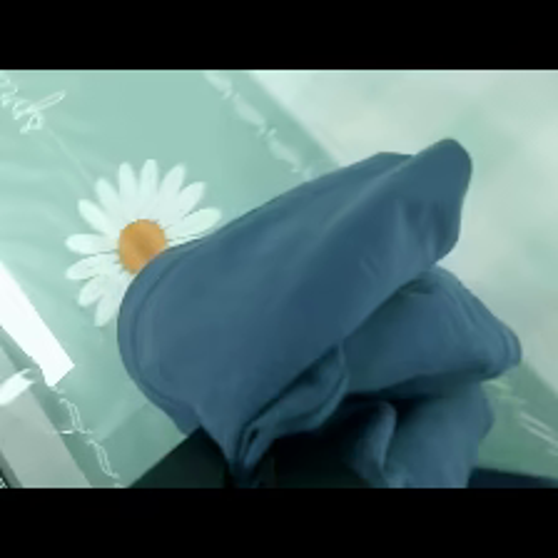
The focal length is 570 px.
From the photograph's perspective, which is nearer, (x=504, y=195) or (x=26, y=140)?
(x=504, y=195)

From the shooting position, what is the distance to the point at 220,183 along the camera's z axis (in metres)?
0.39

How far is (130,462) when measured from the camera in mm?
397

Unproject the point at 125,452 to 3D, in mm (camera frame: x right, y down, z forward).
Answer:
(-81, 100, 399)

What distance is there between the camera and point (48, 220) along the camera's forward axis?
1.429 feet

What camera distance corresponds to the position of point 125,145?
0.42m

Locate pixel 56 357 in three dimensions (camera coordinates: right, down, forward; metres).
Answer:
(-0.138, 0.035, 0.425)

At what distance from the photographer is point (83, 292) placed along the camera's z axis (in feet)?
1.38

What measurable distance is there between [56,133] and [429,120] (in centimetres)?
27.3

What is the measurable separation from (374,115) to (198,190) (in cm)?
12.5

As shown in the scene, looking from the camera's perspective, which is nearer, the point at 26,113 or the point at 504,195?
the point at 504,195

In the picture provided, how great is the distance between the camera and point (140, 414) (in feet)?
1.30

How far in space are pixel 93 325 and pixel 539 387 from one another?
0.955 feet

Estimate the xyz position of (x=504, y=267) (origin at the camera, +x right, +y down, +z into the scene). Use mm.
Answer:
(146, -24, 320)

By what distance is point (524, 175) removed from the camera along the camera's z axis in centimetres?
31.9

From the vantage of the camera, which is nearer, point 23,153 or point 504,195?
point 504,195

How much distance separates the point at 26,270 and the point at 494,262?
330 mm

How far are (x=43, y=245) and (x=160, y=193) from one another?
10.5 centimetres

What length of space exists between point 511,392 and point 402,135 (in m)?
0.16

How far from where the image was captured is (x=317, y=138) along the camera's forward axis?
0.36 m

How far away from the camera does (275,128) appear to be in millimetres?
375
